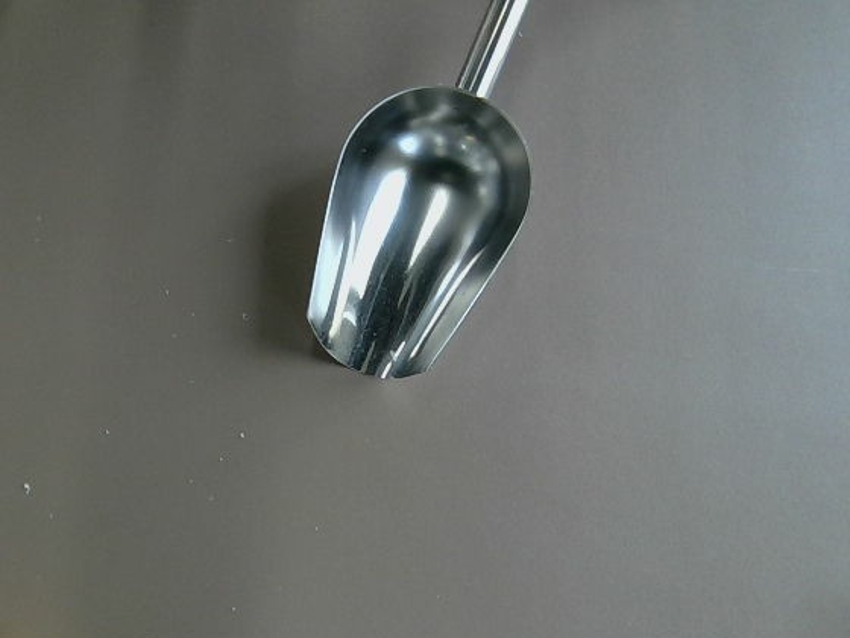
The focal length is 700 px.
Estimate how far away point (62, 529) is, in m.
0.362
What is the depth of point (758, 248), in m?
0.389
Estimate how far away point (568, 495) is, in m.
0.367
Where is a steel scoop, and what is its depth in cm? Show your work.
Position in the image: (430, 192)
Edge pixels: (376, 375), (477, 34)
Size in the image = sqrt((477 - 376)**2 + (375 - 34)**2) = 356 px
Physical size ~ 18.1 cm
Distance from the camera = focal length * physical size / size in the image = 700 * 18.1 / 356 = 35.6 cm
